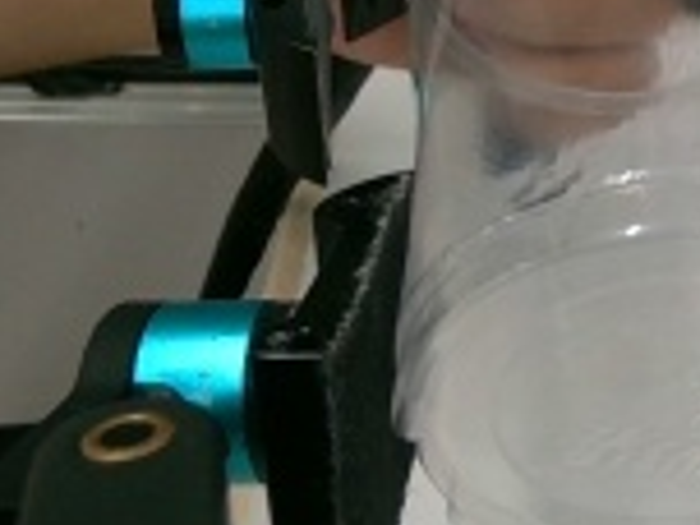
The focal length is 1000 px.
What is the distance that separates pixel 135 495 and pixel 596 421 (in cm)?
3.8

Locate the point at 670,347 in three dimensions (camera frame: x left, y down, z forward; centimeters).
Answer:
(-2.6, 0.7, 7.8)

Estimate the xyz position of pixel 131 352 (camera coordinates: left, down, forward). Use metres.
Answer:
(0.017, 0.007, 0.086)

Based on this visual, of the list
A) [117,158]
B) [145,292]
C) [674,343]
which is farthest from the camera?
[117,158]

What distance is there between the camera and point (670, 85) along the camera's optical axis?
81 millimetres

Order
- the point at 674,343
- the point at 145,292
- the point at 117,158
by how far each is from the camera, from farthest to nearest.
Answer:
the point at 117,158, the point at 145,292, the point at 674,343

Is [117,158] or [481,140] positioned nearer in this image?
[481,140]

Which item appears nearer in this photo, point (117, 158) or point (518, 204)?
point (518, 204)

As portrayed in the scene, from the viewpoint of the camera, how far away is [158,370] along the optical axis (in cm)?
8.4

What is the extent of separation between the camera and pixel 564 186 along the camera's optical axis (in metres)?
0.078

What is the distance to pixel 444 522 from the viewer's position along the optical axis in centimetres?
27.6

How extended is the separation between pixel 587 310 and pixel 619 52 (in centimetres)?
2.4

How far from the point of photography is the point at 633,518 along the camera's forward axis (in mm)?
89

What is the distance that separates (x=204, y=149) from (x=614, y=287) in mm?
1402

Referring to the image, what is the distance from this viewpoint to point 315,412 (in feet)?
0.261

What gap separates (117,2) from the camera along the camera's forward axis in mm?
350

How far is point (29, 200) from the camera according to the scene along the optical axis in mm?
1433

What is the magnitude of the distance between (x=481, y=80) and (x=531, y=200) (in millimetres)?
17

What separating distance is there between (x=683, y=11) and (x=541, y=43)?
1.3 centimetres

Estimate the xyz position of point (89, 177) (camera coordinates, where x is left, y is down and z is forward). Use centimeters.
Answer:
(33.9, -11.8, 144.5)

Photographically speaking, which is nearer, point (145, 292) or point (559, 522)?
point (559, 522)

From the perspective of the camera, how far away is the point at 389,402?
9.1 centimetres
